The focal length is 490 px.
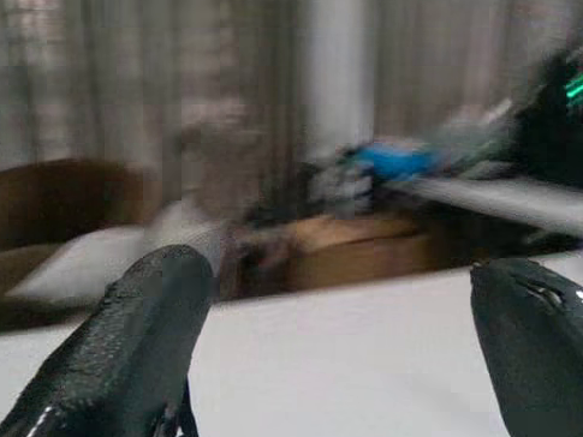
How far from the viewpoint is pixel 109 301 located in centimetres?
7.3

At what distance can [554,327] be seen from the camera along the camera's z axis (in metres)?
0.07

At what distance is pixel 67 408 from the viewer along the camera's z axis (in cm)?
5.7

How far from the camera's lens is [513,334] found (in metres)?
0.08

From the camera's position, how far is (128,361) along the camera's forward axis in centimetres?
6.4

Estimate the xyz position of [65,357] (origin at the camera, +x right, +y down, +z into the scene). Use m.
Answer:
(-0.029, 0.018, 0.063)

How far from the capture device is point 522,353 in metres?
0.08

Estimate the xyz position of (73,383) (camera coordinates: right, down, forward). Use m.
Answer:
(-0.027, 0.020, 0.059)

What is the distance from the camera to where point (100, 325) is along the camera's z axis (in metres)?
0.07

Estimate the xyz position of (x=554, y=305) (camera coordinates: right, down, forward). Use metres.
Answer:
(0.040, 0.013, 0.073)

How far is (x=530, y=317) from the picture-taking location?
77 mm

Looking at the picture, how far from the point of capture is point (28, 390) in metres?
0.06
